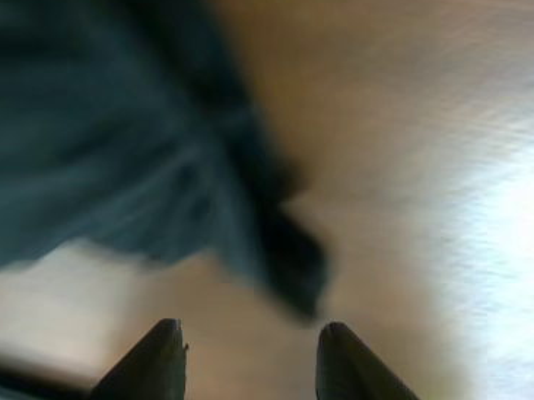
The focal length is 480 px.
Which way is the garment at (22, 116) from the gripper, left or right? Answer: left
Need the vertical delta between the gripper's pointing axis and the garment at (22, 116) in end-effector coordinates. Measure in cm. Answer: up 0.3 centimetres
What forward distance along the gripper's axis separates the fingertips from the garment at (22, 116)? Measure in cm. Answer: roughly 13.8 centimetres
